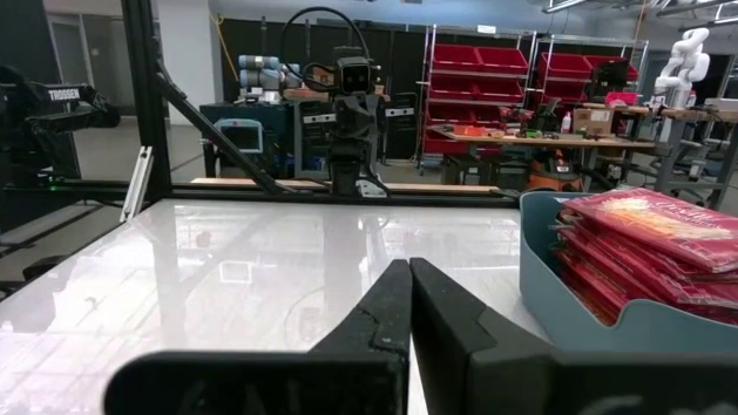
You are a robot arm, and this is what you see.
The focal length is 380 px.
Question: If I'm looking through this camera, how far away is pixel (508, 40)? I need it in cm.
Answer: 393

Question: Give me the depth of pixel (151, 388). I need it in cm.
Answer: 4

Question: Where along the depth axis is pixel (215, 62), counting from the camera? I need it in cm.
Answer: 429

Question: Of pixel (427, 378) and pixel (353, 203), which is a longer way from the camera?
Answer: pixel (353, 203)

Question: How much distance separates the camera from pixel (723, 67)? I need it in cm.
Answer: 345

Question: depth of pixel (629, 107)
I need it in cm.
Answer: 324

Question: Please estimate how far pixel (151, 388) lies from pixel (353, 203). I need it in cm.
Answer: 71

